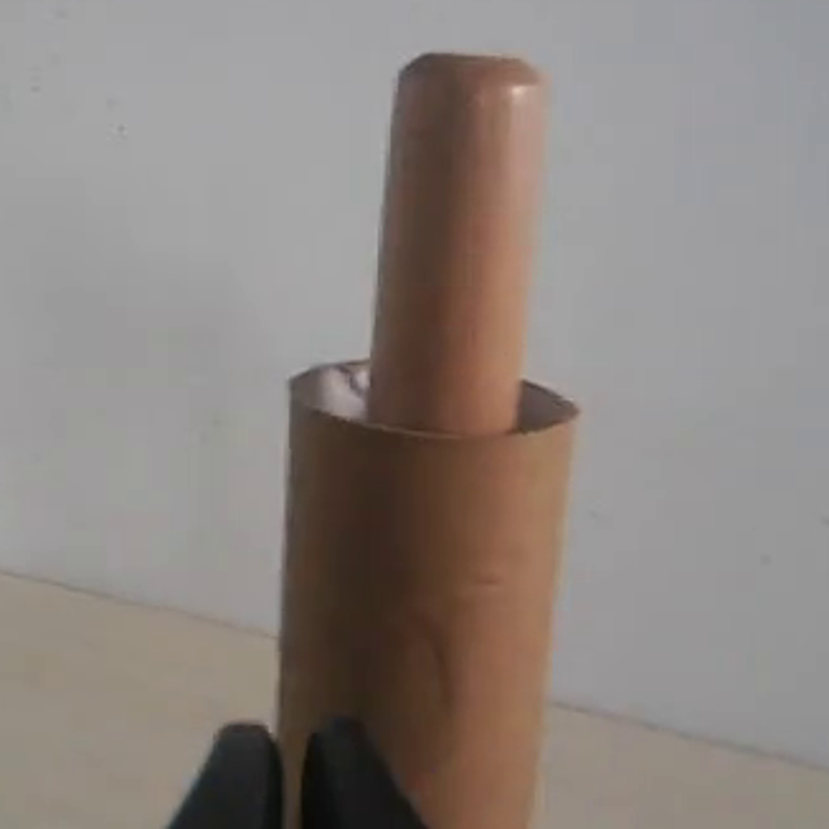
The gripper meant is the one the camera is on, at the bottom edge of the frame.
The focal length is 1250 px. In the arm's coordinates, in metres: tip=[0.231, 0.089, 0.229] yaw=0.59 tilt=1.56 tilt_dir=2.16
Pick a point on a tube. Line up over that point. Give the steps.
Tube: pixel (422, 635)
Spot straight below the gripper: below the picture
Offset right in the picture ≈ 0.020 m
Offset up in the picture ≈ 0.075 m
Picture right, in the arm's axes = (cos(yaw), sin(yaw)) = (cos(0.59), sin(0.59)) = (0.831, 0.556)
Picture up, in the arm's axes = (-sin(yaw), cos(yaw)) = (-0.556, 0.831)
Move = offset right * picture right + offset up * picture up = 0.020 * (0.831, 0.556) + 0.075 * (-0.556, 0.831) = (-0.025, 0.073) m
New position = tip + move = (0.231, 0.089) + (-0.025, 0.073) = (0.206, 0.162) m
Distance to move = sqrt((-0.025)^2 + 0.073^2) = 0.077 m
Already lined up (within 0.02 m)? 0.077 >= 0.02, so no
